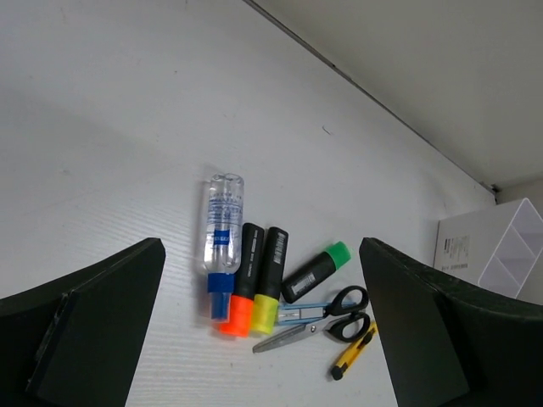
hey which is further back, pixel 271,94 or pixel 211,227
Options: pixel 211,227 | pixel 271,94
pixel 271,94
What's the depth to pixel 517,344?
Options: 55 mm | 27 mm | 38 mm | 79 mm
55 mm
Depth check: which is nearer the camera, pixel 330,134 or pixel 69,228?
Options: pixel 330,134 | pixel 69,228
pixel 69,228
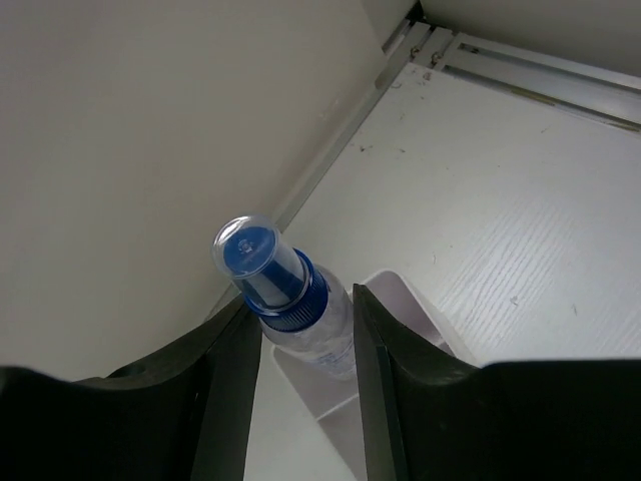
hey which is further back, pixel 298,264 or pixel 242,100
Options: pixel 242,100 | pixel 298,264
pixel 242,100
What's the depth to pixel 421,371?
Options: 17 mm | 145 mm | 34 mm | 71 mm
71 mm
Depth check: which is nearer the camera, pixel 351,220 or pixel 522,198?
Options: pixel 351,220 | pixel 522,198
pixel 522,198
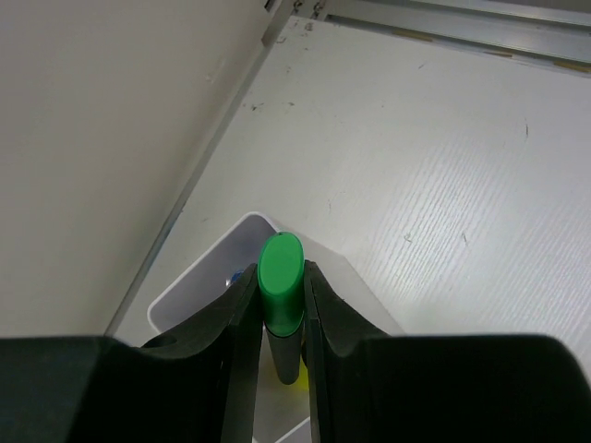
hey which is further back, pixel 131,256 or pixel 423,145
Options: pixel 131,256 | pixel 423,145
pixel 131,256
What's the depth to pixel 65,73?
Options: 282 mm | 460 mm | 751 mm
282 mm
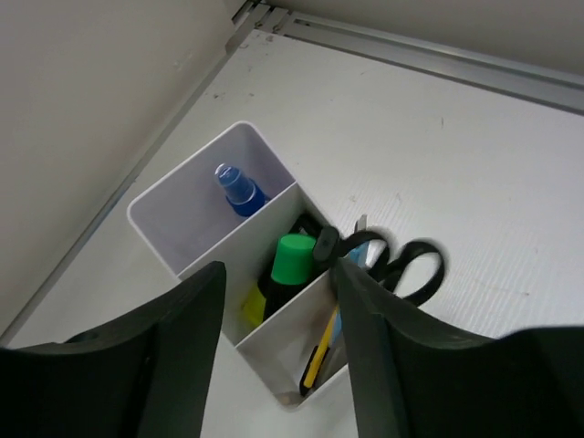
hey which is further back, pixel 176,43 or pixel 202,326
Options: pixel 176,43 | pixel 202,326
pixel 176,43
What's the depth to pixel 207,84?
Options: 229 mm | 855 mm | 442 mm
442 mm
